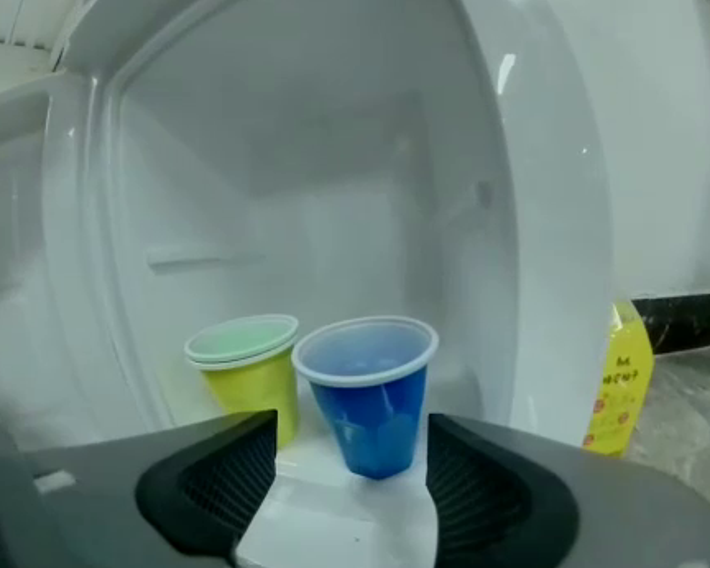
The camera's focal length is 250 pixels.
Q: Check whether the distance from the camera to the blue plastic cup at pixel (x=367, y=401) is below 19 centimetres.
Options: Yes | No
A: Yes
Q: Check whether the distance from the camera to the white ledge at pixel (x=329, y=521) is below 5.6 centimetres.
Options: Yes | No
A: No
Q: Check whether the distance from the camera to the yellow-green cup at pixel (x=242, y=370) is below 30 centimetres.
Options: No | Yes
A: Yes
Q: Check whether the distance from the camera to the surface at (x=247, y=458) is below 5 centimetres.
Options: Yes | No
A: No
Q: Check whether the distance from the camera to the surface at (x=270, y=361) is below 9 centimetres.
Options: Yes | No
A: No
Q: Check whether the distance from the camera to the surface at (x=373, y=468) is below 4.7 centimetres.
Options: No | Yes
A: No
